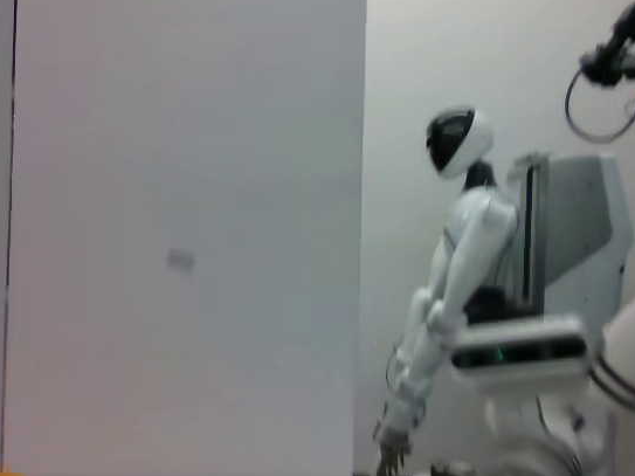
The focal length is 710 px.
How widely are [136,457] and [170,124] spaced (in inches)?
14.96

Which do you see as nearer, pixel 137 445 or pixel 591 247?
pixel 137 445

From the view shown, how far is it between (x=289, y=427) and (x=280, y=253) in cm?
19.6

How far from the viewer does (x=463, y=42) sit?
2523 mm

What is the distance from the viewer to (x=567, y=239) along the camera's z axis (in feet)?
6.34

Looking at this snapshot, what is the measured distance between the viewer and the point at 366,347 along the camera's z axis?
2.60 meters

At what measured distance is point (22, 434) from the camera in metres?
0.82

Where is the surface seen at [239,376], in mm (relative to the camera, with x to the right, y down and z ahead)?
(-88, 156, 803)

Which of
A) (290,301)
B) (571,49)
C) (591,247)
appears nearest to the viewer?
(290,301)

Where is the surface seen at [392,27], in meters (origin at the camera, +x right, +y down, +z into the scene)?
(0.265, -0.748, 2.538)

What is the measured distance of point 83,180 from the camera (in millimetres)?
804

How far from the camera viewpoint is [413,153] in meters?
2.56

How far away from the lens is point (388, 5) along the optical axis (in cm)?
253.6

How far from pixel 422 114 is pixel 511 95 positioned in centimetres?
31.3

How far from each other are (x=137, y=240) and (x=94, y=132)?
0.13 meters

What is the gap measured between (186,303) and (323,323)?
0.513 feet

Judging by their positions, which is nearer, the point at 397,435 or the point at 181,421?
the point at 181,421

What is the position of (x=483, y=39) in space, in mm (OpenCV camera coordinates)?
(581, -698, 2520)

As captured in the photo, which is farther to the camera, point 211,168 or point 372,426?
point 372,426

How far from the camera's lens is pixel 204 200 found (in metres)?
0.80

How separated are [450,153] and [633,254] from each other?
3.597 feet

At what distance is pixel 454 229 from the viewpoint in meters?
1.98

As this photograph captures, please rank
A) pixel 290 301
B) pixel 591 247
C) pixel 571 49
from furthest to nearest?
pixel 571 49 > pixel 591 247 > pixel 290 301
